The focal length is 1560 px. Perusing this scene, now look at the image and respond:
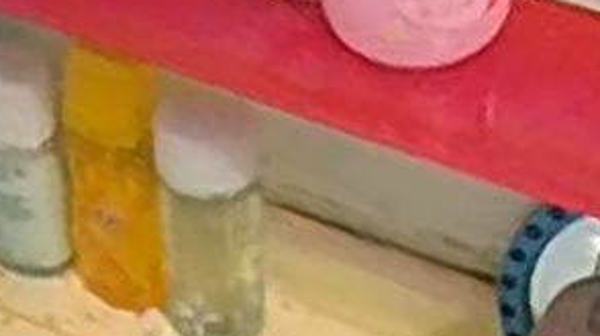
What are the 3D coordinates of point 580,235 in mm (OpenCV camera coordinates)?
(138, 33, 774)

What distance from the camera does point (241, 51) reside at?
2.152 feet

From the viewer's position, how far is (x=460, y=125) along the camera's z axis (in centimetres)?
64.7

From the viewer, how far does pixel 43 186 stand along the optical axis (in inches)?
31.62

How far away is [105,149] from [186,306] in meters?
0.097

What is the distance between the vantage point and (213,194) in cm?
73.0

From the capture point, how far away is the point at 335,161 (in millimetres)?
750

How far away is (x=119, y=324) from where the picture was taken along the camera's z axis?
2.693ft

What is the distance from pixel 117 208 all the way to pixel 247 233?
0.251 ft

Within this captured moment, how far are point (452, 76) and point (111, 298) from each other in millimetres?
273

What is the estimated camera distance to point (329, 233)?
2.757 feet

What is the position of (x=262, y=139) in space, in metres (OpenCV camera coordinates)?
(-0.018, -0.014, 0.737)

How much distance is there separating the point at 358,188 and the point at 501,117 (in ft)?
0.425

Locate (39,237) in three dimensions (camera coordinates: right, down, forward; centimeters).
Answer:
(-13.9, 3.7, 82.8)

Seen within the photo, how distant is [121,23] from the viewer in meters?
0.684

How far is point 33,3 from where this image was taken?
2.232 feet
